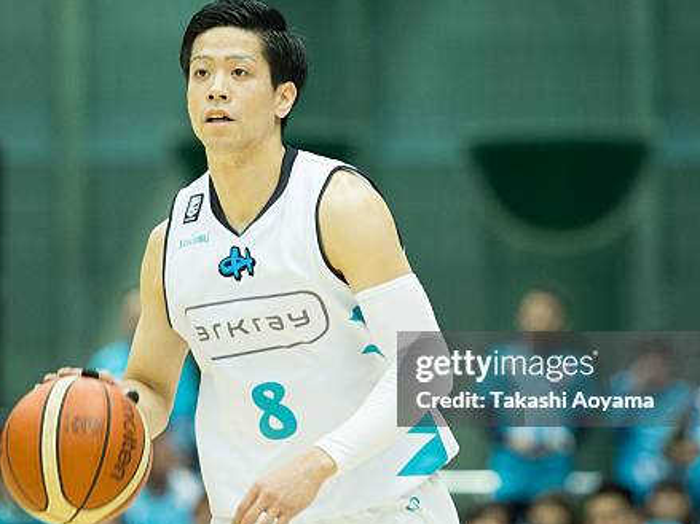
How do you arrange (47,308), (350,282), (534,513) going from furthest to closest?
(47,308) > (534,513) > (350,282)

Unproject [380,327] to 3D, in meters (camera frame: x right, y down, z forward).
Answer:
(0.06, 0.14, 8.26)

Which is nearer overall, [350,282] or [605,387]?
[350,282]

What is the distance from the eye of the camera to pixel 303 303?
8491 mm

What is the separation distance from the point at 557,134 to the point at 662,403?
5145 millimetres

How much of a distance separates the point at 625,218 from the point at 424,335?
14325mm

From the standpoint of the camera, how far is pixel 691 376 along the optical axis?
18219 millimetres

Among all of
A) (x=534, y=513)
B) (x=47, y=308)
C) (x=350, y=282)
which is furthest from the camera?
(x=47, y=308)

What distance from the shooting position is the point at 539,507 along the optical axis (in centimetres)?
1676

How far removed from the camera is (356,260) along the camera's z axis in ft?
27.3

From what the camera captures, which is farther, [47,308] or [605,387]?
[47,308]

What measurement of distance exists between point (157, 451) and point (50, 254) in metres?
5.41

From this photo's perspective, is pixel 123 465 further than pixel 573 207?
No

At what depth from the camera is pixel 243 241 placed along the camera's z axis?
339 inches

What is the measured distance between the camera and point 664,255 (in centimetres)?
2238

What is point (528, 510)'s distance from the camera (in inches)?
675

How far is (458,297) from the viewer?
22.1 metres

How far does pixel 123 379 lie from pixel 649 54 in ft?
46.4

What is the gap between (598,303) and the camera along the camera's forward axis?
2214cm

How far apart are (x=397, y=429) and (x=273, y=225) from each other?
2.01 ft

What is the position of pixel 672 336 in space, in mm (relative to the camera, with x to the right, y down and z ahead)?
(1663, 387, 20658)

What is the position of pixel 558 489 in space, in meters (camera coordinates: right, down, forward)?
(0.91, 1.00, 17.46)

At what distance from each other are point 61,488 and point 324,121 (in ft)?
45.8
